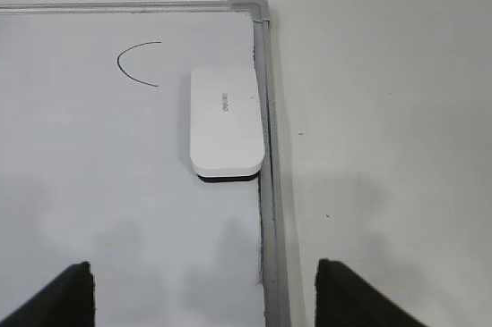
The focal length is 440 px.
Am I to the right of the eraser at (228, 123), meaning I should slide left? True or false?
false
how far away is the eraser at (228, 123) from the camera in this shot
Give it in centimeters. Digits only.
36.2
